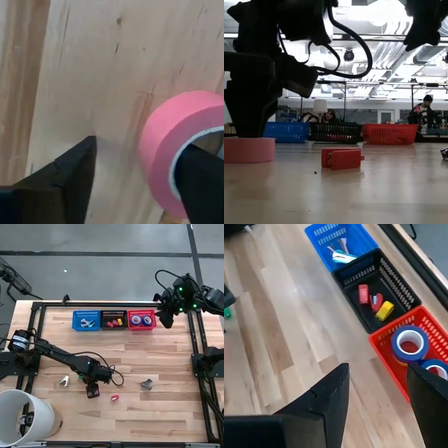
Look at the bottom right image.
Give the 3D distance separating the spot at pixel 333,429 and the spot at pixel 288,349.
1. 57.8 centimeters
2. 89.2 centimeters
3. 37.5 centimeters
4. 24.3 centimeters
3
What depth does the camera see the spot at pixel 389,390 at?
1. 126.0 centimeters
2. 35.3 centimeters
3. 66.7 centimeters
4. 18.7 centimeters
2
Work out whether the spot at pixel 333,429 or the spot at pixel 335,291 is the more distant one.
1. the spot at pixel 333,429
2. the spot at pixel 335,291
2
